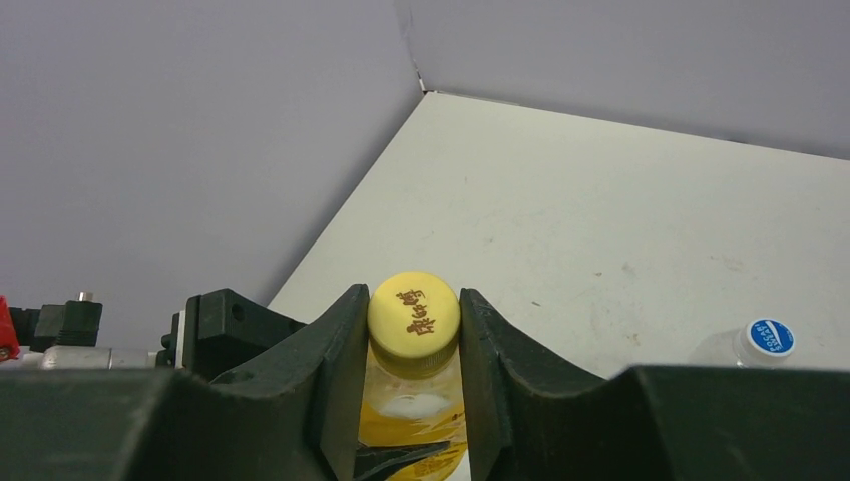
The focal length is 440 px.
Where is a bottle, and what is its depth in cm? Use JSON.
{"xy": [411, 410], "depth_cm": 16.7}
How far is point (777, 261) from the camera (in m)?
0.527
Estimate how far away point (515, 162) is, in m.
0.734
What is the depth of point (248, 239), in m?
0.661
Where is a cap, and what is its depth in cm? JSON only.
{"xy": [414, 308], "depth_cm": 13.2}
